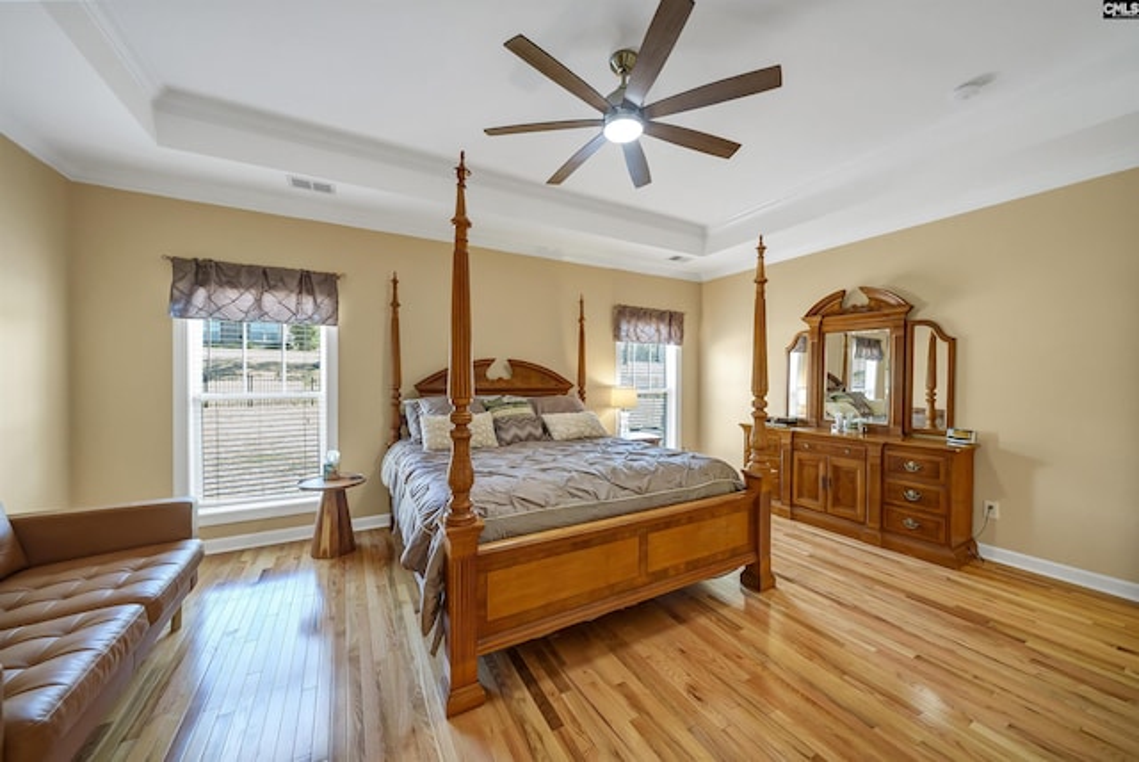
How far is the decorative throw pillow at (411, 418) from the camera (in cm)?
360.0
